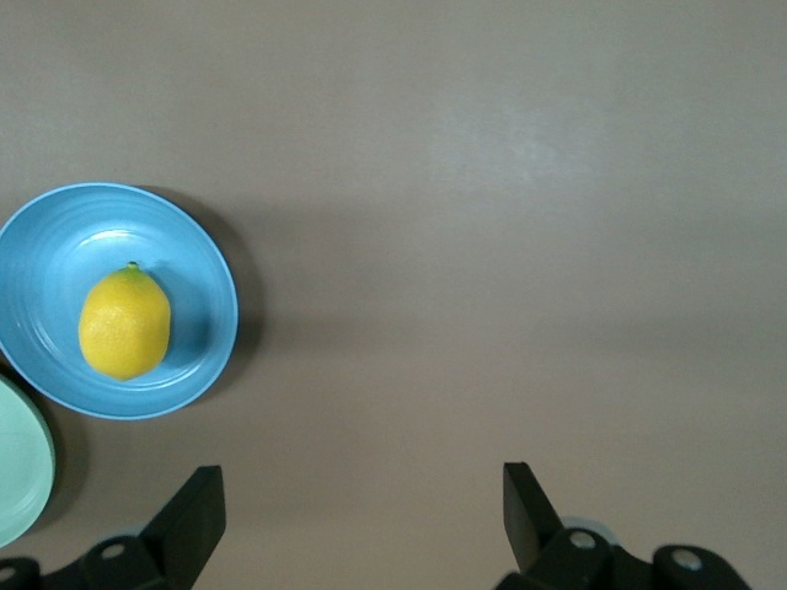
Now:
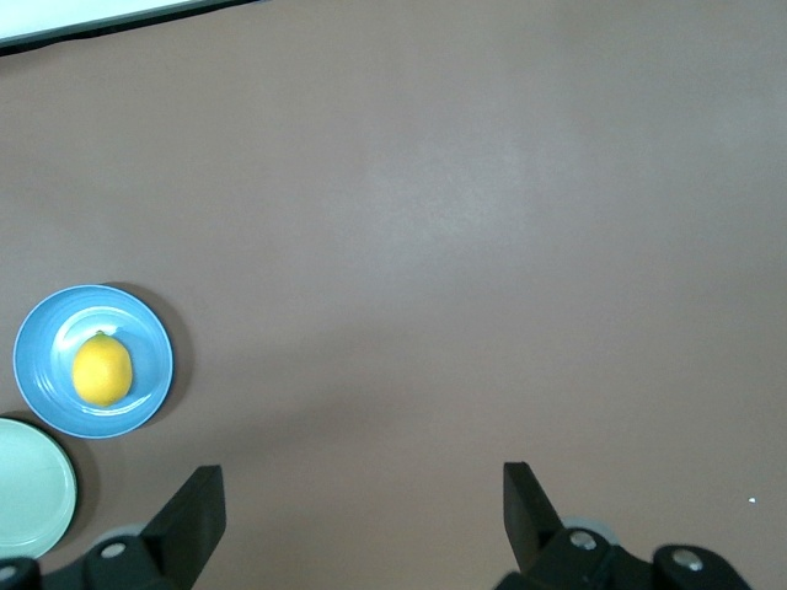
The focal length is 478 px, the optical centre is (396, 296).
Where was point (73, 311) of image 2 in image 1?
[92, 219]
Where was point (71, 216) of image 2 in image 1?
[114, 63]
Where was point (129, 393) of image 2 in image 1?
[162, 365]
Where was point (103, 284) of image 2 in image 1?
[148, 189]
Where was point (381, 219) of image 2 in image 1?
[591, 195]
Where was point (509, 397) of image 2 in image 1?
[672, 474]
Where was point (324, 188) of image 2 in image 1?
[523, 125]
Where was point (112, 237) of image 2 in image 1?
[175, 116]
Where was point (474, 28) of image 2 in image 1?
out of view
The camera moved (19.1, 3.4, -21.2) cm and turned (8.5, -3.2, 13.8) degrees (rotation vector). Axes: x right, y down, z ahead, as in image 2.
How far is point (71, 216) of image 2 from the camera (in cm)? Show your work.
Match in image 1: (114, 63)
Lens distortion: small
Corrected for the turn = (114, 63) rotated by (-8.5, 3.2, -13.8) degrees = (126, 214)
Parallax in x = 126 - 71 = 55 px
Pixels from centre = 126 - 396 = -270 px
Depth = (focal length * move right - pixels from centre * move ahead) / parallax = (478 * 19.1 - (-270) * (-21.2)) / 55 = (9129.8 - 5724) / 55 = 3405.8 / 55 = 61.9 cm
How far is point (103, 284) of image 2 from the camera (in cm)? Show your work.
Match in image 1: (148, 189)
Lens distortion: small
Corrected for the turn = (148, 189) rotated by (-8.5, 3.2, -13.8) degrees = (174, 319)
Parallax in x = 174 - 103 = 71 px
Pixels from centre = 174 - 396 = -222 px
Depth = (focal length * move right - pixels from centre * move ahead) / parallax = (478 * 19.1 - (-222) * (-21.2)) / 71 = (9129.8 - 4706.4) / 71 = 4423.4 / 71 = 62.3 cm
